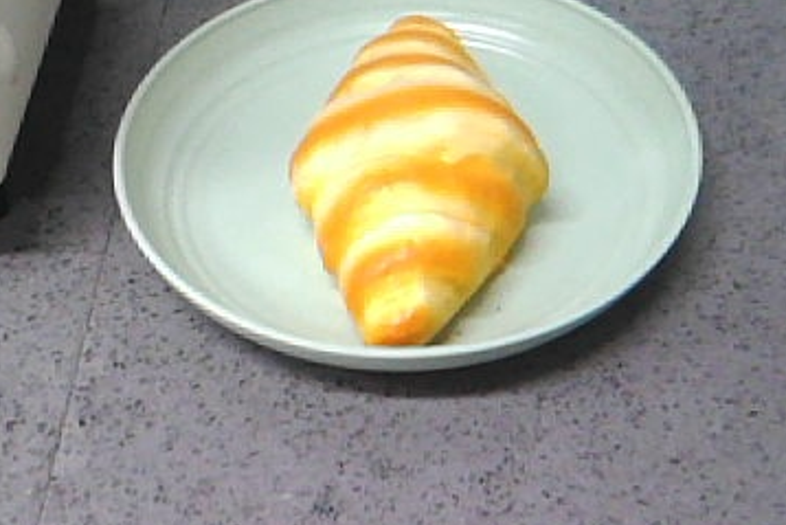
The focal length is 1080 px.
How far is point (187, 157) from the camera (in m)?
0.39
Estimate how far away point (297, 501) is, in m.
0.32
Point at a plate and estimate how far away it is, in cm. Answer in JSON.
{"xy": [214, 121], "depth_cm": 40.5}
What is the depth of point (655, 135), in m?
0.37
